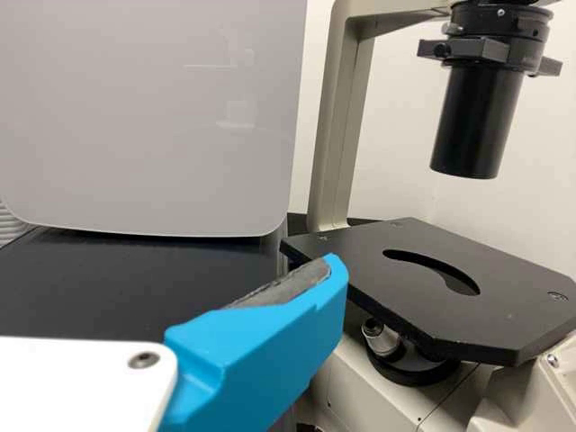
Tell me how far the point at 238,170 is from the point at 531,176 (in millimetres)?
566

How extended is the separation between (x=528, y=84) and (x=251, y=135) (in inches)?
21.29

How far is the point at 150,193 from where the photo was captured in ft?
1.451

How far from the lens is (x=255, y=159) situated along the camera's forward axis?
0.427 m

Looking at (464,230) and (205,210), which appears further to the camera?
(464,230)

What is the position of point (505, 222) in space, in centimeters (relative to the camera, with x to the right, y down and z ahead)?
(41.1, 1.4, 77.0)

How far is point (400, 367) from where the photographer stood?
1.121 ft

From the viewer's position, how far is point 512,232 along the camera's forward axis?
2.519 feet

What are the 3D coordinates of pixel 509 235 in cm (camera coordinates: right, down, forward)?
(42.0, 3.8, 77.2)

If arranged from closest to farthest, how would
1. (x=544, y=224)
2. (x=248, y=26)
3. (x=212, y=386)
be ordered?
(x=212, y=386) < (x=248, y=26) < (x=544, y=224)

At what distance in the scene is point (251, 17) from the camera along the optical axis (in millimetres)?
378

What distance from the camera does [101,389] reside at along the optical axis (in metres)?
0.057

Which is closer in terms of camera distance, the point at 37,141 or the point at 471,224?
the point at 37,141

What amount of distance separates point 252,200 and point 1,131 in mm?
264

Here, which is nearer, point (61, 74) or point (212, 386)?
point (212, 386)

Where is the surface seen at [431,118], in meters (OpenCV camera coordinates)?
(0.282, -0.190, 0.799)

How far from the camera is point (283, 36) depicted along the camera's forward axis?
0.384 meters

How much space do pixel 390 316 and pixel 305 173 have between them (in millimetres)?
611

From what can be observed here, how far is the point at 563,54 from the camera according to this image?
0.651m

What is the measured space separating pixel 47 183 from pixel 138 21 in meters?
0.196

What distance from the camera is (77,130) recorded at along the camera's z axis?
0.416m

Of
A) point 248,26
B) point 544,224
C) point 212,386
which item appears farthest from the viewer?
point 544,224

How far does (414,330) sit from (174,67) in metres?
0.318
